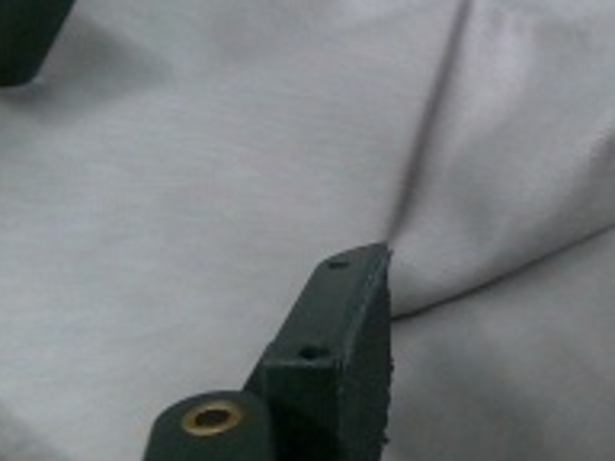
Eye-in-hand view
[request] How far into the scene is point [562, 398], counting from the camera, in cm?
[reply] Close to 9.3 centimetres.
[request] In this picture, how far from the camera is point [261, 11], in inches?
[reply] Somewhere near 6.7 inches.
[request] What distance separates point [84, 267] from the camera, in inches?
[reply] It's roughly 5.0 inches from the lens.
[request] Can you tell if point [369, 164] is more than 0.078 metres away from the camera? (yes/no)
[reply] Yes.
